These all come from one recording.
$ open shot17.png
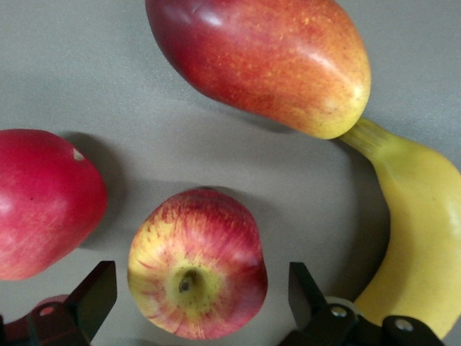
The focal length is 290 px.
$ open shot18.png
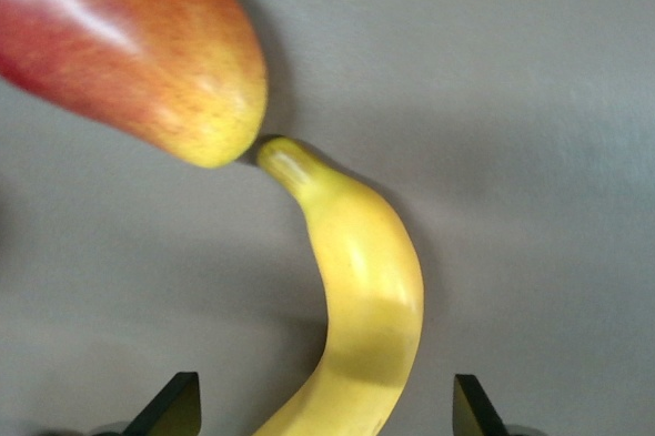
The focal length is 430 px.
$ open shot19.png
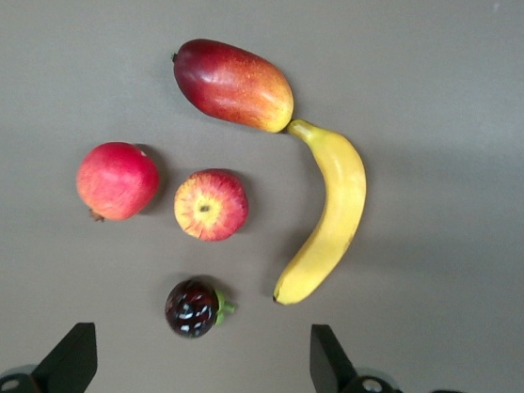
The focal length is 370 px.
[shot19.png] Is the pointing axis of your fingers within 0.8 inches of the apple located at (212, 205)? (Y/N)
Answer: N
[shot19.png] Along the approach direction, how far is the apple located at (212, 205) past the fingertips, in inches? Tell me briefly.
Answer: Estimated 7.1 inches.
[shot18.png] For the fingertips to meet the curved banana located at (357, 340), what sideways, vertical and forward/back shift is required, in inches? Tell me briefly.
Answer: 0.5 inches to the right, 0.9 inches up and 0.1 inches back.
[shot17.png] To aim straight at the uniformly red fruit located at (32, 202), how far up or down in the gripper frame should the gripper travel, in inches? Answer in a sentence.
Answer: I'd say 1.9 inches up.
